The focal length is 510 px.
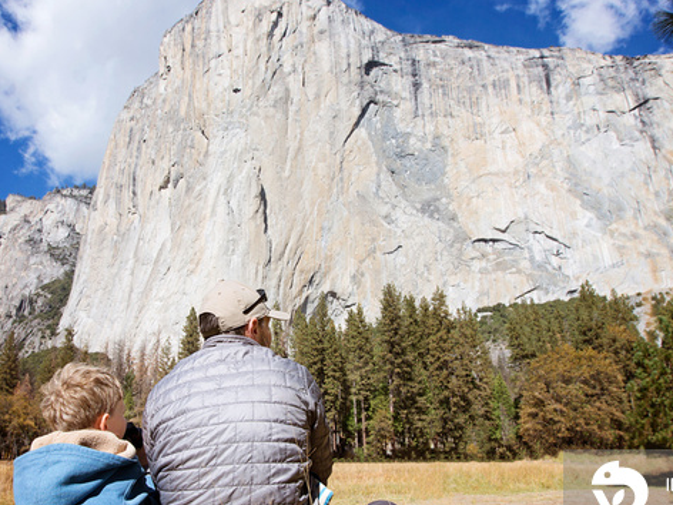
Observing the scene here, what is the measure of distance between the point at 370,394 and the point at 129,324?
45.6 meters

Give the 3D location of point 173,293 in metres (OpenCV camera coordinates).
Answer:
(-21.77, 5.46, 67.36)

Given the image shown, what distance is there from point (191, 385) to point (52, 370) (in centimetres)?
5700

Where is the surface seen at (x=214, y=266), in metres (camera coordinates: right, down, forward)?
(-15.56, 1.77, 64.67)

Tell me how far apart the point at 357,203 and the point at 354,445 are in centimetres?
3971

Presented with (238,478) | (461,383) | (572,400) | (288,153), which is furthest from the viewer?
(288,153)

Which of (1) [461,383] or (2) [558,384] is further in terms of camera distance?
(1) [461,383]

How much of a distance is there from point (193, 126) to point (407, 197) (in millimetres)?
34638

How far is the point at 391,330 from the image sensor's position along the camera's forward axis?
4153 cm

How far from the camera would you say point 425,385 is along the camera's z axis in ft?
130

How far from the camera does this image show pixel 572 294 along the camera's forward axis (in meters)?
77.5

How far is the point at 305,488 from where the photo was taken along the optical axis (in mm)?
2137

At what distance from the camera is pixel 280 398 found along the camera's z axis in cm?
212

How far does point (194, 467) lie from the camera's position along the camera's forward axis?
203cm

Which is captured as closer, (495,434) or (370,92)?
(495,434)

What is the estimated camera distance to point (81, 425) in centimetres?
231

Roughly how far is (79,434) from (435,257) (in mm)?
76419

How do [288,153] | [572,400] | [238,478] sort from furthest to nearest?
1. [288,153]
2. [572,400]
3. [238,478]

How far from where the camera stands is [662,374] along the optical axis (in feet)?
47.6

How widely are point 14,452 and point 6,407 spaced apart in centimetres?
374

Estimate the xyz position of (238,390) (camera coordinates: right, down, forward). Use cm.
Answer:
(-41, 58, 211)

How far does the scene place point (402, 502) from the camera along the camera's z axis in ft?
28.3

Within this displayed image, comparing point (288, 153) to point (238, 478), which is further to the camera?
point (288, 153)
